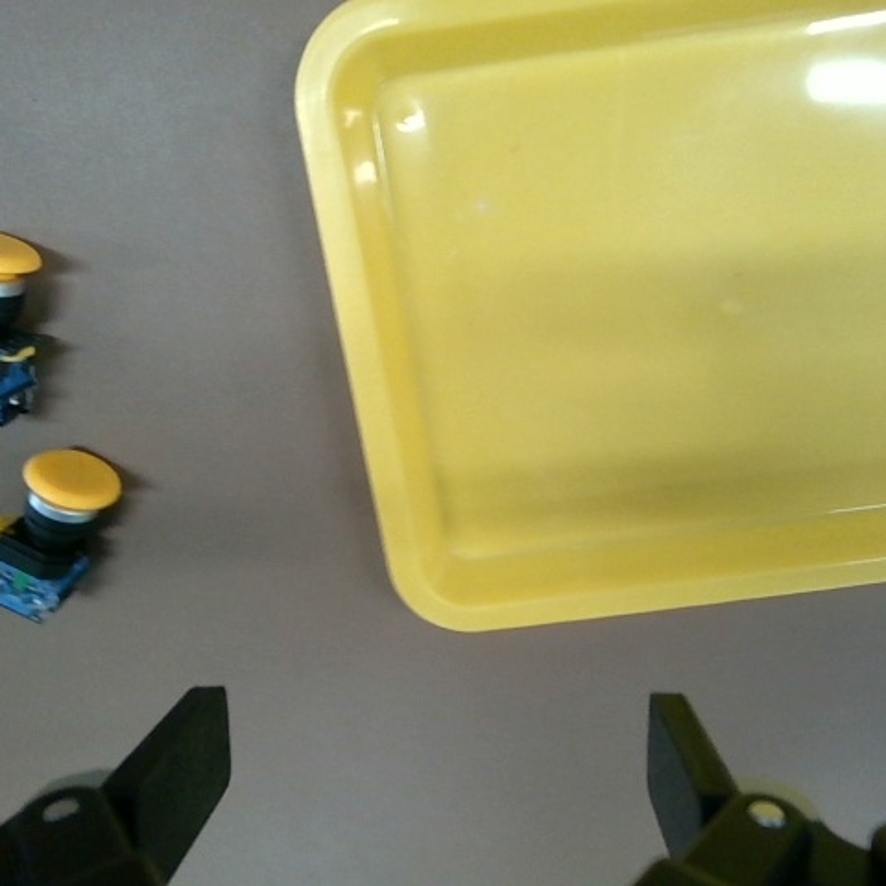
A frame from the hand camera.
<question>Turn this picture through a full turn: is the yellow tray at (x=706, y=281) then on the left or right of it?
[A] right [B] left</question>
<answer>[A]</answer>
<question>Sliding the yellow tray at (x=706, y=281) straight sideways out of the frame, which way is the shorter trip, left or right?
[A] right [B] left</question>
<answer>[A]</answer>
